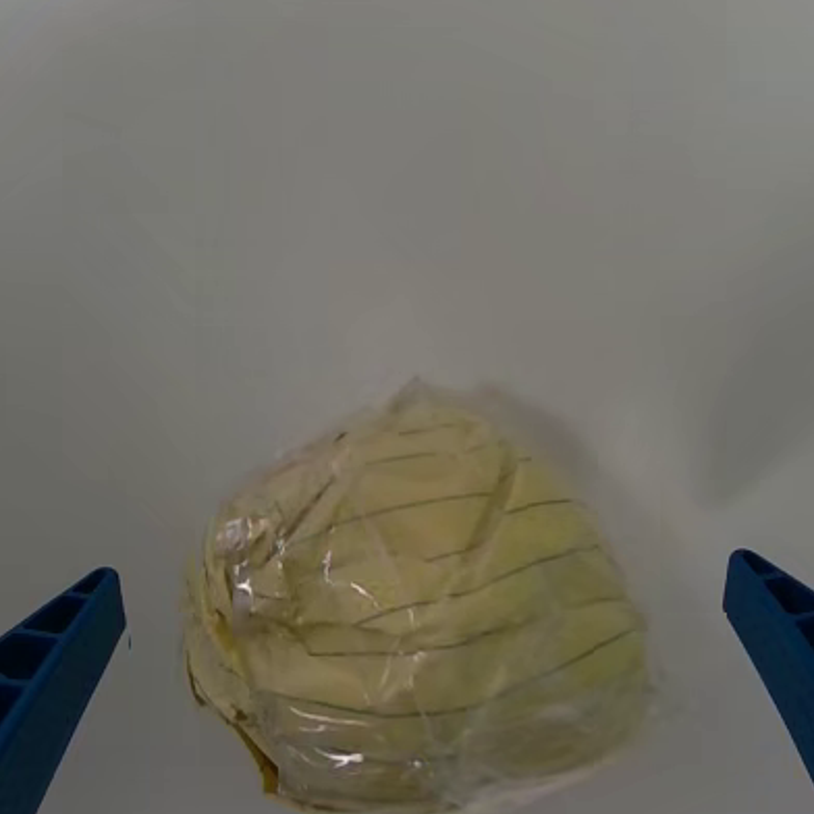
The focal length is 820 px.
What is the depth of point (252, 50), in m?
0.175
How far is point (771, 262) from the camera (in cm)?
15.5
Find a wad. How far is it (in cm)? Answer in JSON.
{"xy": [418, 615], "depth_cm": 10.2}
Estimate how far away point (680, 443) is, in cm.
15.5
